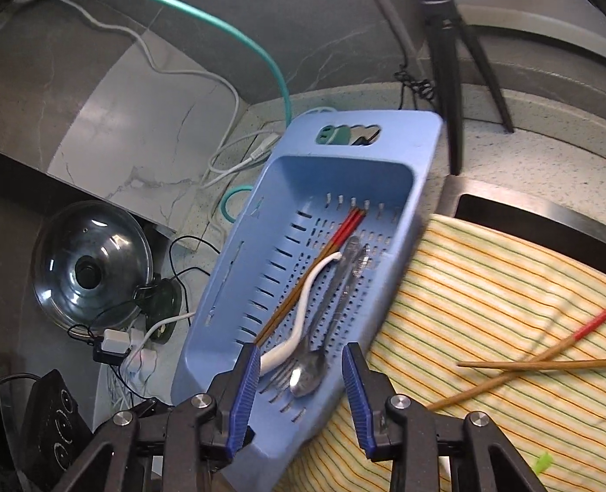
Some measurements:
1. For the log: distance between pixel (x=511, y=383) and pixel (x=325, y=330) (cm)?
18.5cm.
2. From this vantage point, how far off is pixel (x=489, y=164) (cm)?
23.3cm.
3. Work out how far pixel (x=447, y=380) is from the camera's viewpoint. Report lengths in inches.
6.3in.
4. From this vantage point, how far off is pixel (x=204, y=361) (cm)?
27.6cm.
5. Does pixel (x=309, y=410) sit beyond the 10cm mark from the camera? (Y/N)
Y.
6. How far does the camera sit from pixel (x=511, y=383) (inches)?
5.1in.
